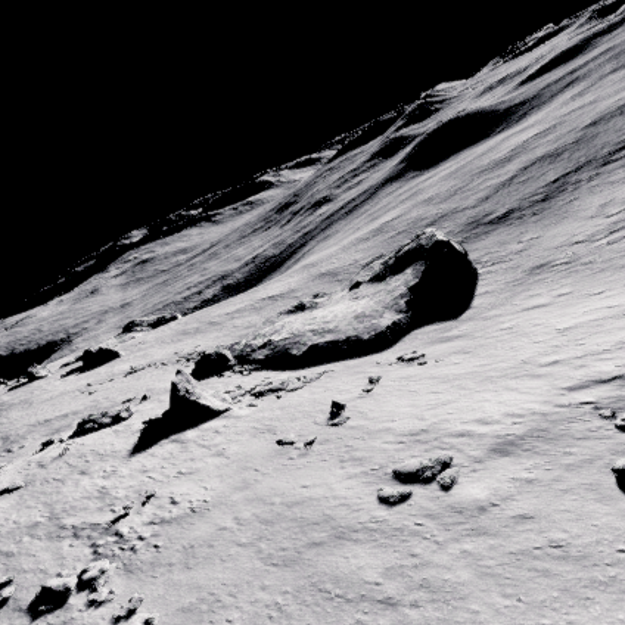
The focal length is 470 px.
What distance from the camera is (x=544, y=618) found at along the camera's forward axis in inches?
382

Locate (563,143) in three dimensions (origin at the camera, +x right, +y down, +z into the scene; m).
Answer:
(39.39, -26.36, 71.00)

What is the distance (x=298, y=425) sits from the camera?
22981 mm

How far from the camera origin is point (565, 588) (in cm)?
1018

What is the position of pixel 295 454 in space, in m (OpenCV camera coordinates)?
(-0.66, 5.91, 19.93)

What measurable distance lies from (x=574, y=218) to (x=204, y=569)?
45.8m

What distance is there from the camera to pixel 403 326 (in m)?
37.0

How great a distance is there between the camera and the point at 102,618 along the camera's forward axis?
13.8 meters

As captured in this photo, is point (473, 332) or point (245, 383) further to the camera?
point (245, 383)

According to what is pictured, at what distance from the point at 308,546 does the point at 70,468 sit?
1552 cm

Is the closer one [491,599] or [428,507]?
[491,599]

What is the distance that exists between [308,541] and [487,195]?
67.1 m

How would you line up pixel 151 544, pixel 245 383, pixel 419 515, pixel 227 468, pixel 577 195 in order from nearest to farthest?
pixel 419 515
pixel 151 544
pixel 227 468
pixel 245 383
pixel 577 195

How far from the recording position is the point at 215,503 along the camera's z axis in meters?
17.9

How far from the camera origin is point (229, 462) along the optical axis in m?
20.9

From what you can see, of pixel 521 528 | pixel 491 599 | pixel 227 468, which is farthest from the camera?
pixel 227 468

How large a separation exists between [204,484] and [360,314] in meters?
23.7

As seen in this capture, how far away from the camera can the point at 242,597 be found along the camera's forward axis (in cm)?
1300

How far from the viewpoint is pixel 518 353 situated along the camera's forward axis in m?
23.9

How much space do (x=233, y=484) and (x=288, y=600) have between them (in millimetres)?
6957

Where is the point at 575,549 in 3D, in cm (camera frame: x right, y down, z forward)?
(622, 557, 1108)

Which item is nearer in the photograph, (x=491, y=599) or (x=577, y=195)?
(x=491, y=599)

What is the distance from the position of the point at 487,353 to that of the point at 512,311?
7266mm
